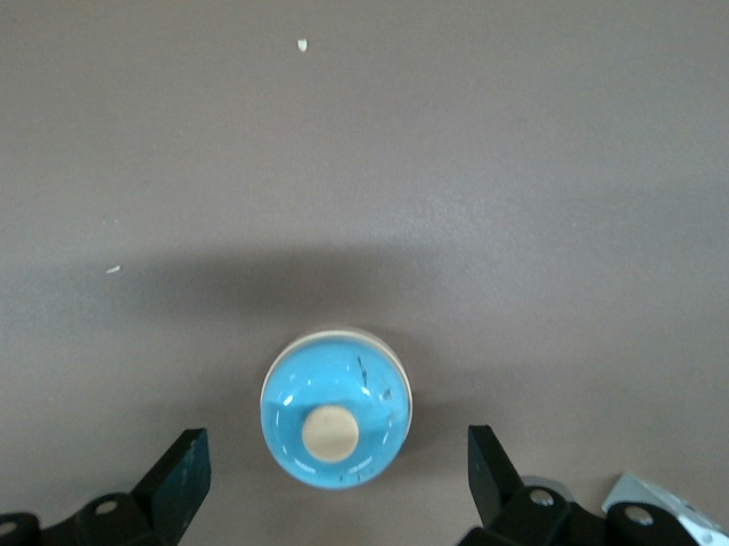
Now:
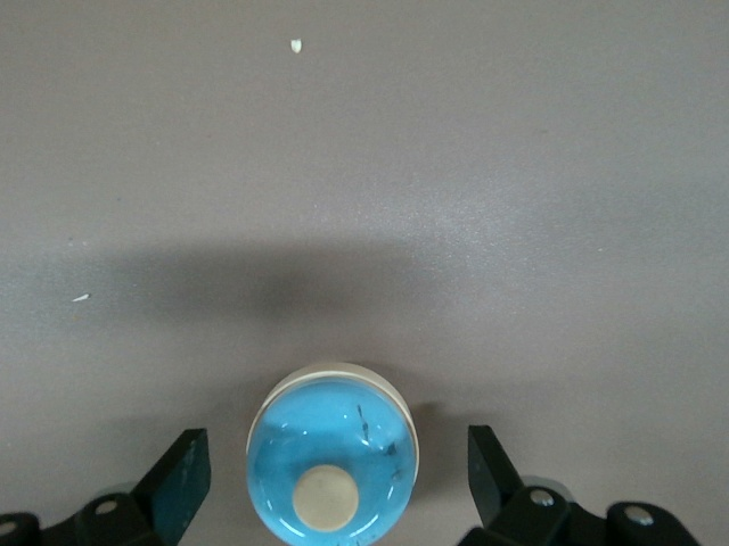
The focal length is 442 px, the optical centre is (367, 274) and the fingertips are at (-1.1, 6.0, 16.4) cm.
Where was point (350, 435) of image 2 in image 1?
[351, 384]
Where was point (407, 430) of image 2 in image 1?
[401, 380]
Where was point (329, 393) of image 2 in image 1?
[332, 349]
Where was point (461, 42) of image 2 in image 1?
[449, 40]
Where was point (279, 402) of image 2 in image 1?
[288, 358]
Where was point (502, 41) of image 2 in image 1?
[485, 39]
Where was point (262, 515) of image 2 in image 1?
[278, 459]
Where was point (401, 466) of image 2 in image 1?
[395, 409]
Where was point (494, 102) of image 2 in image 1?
[479, 94]
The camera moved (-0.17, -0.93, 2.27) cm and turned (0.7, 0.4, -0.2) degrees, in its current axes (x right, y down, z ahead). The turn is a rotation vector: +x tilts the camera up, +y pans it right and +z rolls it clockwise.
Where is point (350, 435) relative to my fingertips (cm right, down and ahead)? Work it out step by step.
Match in image 1: (351, 384)
Lens distortion: small
With the camera's turn undone = (351, 384) rotated by (-0.7, -0.4, 0.2) degrees = (347, 390)
Disparity in y = 390 − 435 = -45 px
Pixels from centre = 390 − 274 = 116 px
Depth = (focal length × move down − pixels from centre × move ahead) ÷ disparity = (442 × (-0.93) − 116 × 2.27) ÷ (-45) = (-411.06 − 263.32) ÷ (-45) = -674.38 ÷ (-45) = 15.0 cm
Right of the camera = (x − centre x) × depth ÷ focal length = (350 − 367) × 15.0 ÷ 442 = -0.6 cm
Down from the camera = (y − centre y) × depth ÷ focal length = (435 − 274) × 15.0 ÷ 442 = 5.5 cm
Offset = (right, down, depth) − fingertips = (-0.6, 5.5, 15.0) − (-1.1, 6.0, 16.4) = (0.5, -0.5, -1.4) cm
Is that point where the fingertips would close? yes
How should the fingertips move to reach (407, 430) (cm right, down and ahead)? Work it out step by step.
Match in image 1: (401, 380)
Lens distortion: small
With the camera's turn undone = (401, 380) rotated by (-0.7, -0.4, 0.2) degrees = (398, 386)
Disparity in y = 386 − 430 = -44 px
Pixels from centre = 386 − 274 = 112 px
Depth = (focal length × move down − pixels from centre × move ahead) ÷ disparity = (442 × (-0.93) − 112 × 2.27) ÷ (-44) = (-411.06 − 254.24) ÷ (-44) = -665.3 ÷ (-44) = 15.1 cm
Right of the camera = (x − centre x) × depth ÷ focal length = (407 − 367) × 15.1 ÷ 442 = 1.4 cm
Down from the camera = (y − centre y) × depth ÷ focal length = (430 − 274) × 15.1 ÷ 442 = 5.3 cm
Offset = (right, down, depth) − fingertips = (1.4, 5.3, 15.1) − (-1.1, 6.0, 16.4) = (2.5, -0.7, -1.3) cm
Is that point where the fingertips would close? maybe
